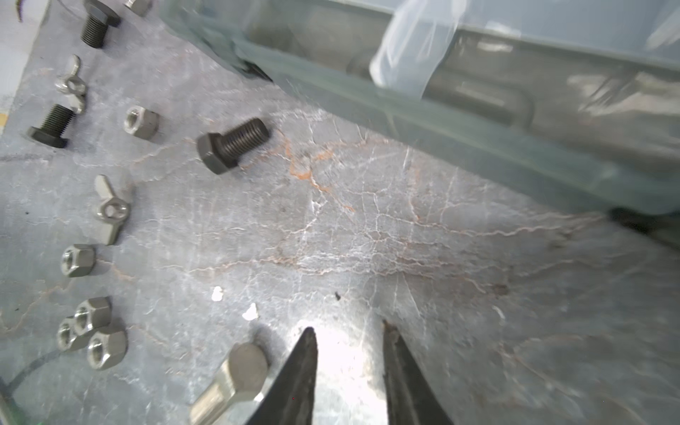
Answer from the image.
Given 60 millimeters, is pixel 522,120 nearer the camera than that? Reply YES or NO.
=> NO
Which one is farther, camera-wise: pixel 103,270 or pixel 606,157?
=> It's pixel 103,270.
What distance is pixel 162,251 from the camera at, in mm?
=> Depth: 182 millimeters.
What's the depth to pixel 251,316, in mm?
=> Pixel 251,316 sits about 145 millimeters away.
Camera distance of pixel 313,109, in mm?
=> Its depth is about 149 millimeters.
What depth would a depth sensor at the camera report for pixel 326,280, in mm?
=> The camera is 131 millimeters from pixel 326,280.
